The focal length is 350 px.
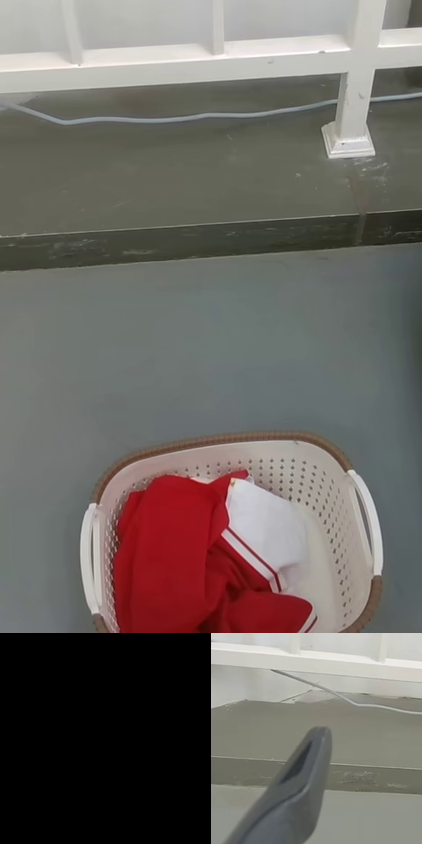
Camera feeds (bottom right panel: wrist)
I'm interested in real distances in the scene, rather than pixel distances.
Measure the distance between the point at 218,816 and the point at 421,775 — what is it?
16.42 inches

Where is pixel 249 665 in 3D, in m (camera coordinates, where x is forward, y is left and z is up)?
(0.778, 0.140, 0.156)

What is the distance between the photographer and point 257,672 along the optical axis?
93.4cm

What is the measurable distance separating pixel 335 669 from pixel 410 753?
252 mm

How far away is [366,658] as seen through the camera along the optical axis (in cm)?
76.1

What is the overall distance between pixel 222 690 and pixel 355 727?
33.8 centimetres

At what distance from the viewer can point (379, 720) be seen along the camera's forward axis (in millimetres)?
889

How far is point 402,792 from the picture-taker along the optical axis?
76.6 centimetres

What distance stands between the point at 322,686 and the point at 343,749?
20.9cm

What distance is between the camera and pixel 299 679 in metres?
0.87

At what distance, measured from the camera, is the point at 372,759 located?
0.76m

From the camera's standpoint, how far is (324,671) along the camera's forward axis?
0.76 m

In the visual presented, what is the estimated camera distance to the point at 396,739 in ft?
2.70

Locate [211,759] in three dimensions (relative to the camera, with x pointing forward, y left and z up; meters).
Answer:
(0.772, 0.210, -0.041)

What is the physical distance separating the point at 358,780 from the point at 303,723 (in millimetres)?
211

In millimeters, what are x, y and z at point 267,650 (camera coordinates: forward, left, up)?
(776, 102, 190)

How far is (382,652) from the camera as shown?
730 mm
